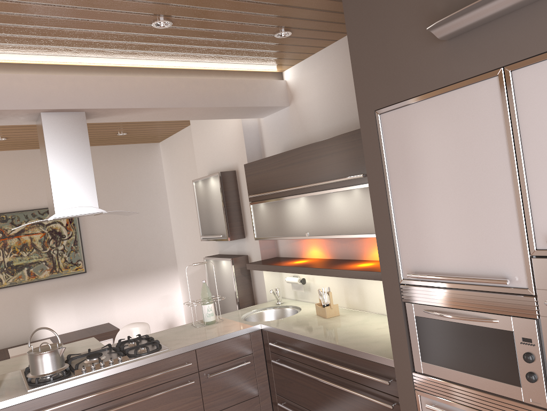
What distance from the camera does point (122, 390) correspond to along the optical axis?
9.01 feet

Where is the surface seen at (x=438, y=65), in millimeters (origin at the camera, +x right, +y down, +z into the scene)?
(618, -524, 1771)

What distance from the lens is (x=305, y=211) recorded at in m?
3.09

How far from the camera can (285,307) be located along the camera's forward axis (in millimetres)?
3732

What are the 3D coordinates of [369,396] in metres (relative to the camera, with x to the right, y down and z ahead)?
(0.48, 0.95, 2.36)

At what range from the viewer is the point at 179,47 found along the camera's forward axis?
110 inches

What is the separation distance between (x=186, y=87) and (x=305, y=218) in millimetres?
1188

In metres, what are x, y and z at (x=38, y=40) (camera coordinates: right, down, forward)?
(-1.19, -0.84, 2.41)

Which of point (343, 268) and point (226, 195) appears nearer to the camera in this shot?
point (343, 268)

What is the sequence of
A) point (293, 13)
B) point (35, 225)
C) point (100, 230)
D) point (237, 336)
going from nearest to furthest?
point (293, 13) → point (237, 336) → point (35, 225) → point (100, 230)

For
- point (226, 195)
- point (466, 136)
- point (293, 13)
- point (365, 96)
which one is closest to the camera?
point (466, 136)

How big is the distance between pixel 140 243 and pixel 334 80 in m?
3.65

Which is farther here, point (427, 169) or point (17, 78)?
point (17, 78)

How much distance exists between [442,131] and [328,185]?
1098mm

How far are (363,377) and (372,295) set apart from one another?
0.77m

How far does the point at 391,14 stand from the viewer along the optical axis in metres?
1.93

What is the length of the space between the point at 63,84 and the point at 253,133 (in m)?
1.64

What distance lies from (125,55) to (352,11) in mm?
1411

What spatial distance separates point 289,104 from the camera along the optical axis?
362 centimetres

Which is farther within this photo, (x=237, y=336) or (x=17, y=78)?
(x=237, y=336)

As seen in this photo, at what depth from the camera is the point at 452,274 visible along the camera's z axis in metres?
1.85

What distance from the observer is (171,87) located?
312 centimetres

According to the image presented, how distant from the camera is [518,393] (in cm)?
166
